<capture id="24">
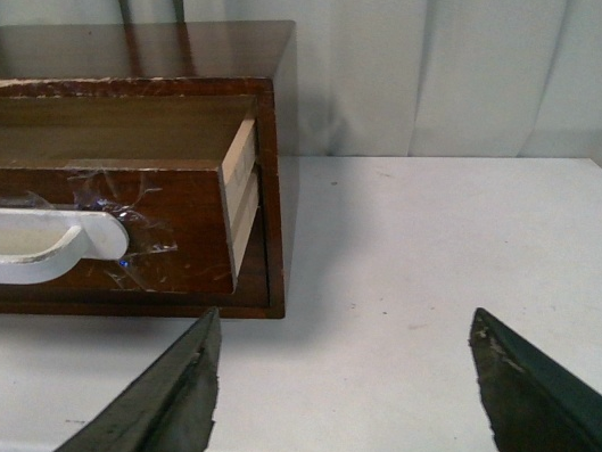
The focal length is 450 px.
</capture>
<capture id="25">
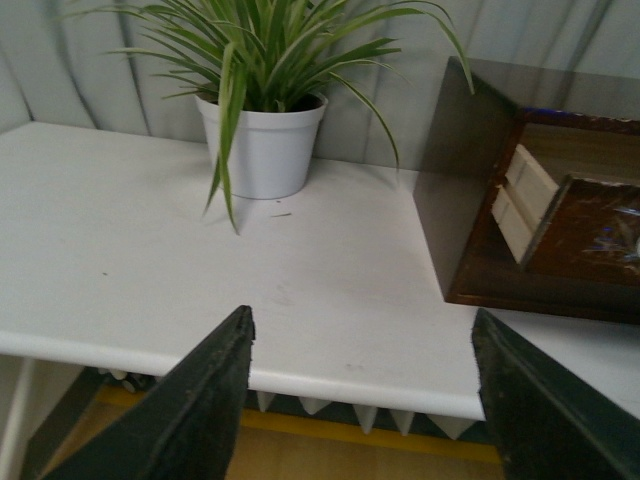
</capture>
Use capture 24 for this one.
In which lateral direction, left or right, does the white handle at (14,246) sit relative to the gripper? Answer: left
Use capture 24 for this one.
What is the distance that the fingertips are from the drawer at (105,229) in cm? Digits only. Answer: 17.3
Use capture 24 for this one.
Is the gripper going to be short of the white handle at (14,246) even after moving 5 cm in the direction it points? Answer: Yes.
